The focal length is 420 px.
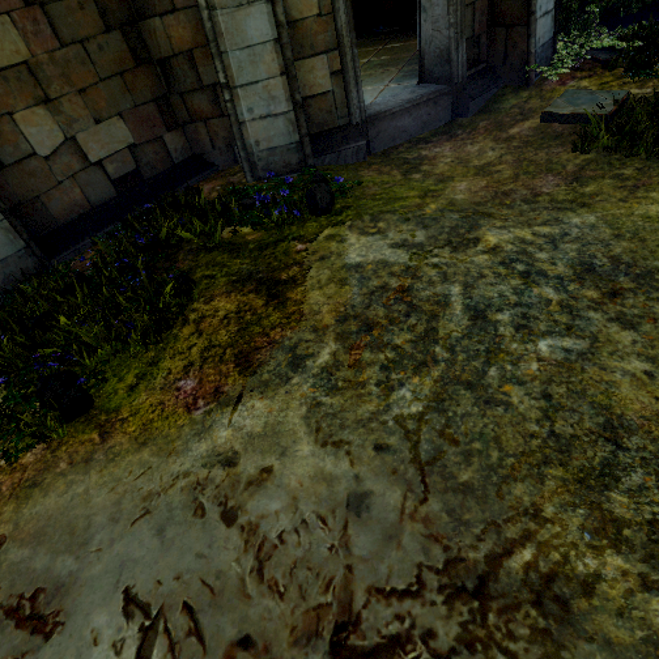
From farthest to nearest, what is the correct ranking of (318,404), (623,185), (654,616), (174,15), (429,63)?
(429,63) → (174,15) → (623,185) → (318,404) → (654,616)

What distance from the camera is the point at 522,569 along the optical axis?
200 cm

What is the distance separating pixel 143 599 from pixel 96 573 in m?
0.38

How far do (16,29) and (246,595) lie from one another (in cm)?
641

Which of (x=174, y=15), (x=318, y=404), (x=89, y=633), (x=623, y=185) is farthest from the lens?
(x=174, y=15)

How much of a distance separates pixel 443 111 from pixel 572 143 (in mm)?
2296

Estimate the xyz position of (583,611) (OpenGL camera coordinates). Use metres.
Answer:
(1.10, -1.23, -1.83)

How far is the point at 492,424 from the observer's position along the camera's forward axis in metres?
2.62

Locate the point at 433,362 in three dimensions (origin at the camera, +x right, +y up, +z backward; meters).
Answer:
(0.74, -0.25, -3.05)

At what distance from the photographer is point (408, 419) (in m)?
2.74

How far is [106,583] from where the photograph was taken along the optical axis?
2279 millimetres

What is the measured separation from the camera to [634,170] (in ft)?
15.7

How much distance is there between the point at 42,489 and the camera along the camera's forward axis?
282 cm

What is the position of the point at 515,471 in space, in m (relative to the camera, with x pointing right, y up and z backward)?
(1.04, -0.80, -2.38)

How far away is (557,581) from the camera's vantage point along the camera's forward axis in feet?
6.36

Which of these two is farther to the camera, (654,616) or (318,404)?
(318,404)

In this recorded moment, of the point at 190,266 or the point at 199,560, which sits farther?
the point at 190,266

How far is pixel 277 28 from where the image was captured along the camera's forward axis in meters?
5.07

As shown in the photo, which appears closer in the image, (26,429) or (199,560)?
(199,560)

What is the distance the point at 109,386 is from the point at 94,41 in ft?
15.7

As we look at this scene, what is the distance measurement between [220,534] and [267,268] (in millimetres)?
2676

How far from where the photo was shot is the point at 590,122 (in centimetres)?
550

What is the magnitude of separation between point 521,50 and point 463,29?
3.39 feet
